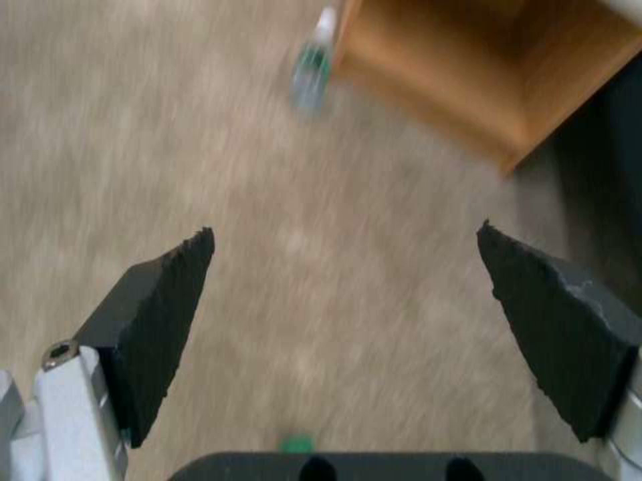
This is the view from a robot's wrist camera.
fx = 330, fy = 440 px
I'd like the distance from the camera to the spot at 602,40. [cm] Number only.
53.4
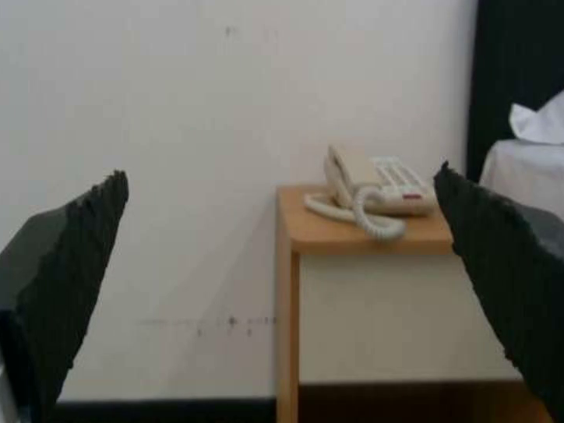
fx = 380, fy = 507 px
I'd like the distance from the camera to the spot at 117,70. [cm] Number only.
77.6
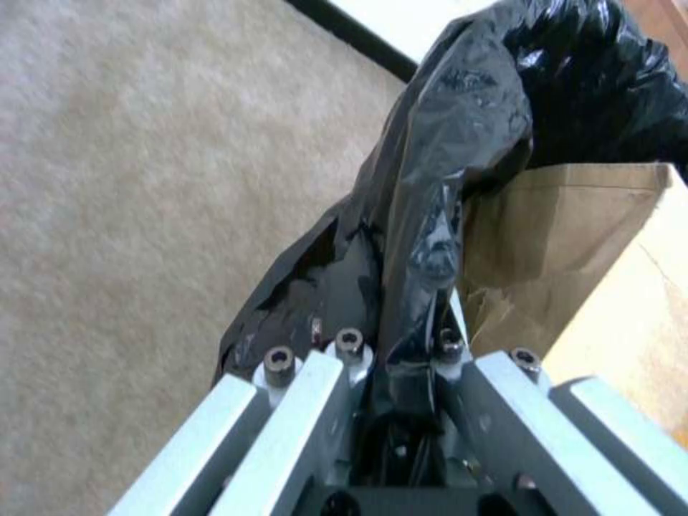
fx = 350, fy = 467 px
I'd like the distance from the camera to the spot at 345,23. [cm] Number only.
86.0
